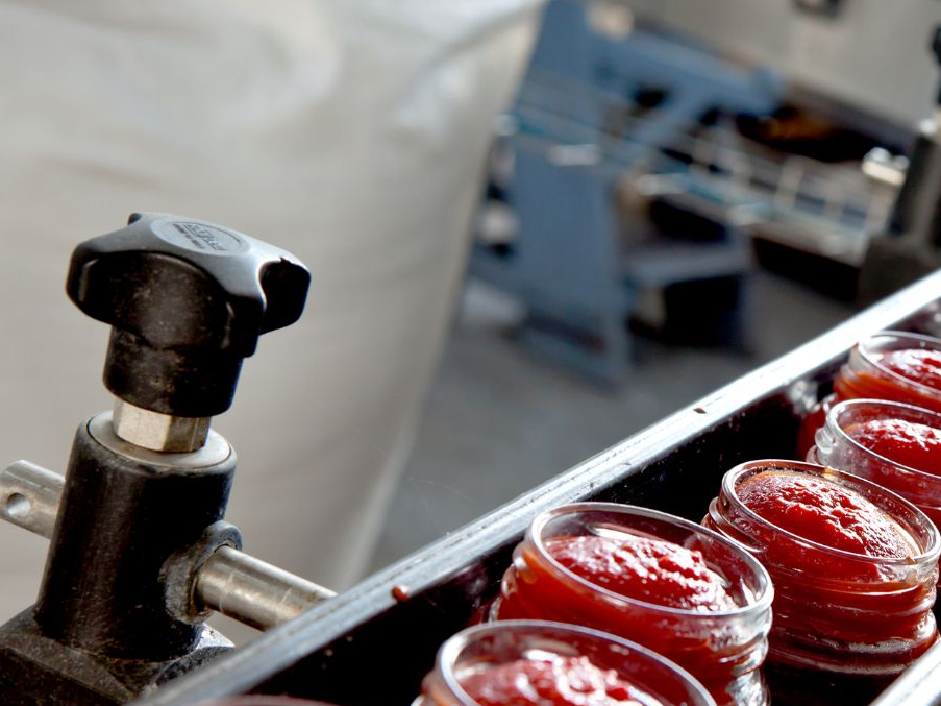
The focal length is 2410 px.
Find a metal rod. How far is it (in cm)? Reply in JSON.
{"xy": [216, 577], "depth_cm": 57.9}
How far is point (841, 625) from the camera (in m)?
0.583
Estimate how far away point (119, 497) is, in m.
0.565
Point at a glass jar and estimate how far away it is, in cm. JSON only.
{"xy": [651, 619], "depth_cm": 52.3}
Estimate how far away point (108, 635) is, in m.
0.580
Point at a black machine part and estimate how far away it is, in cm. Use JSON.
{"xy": [135, 480], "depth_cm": 56.2}
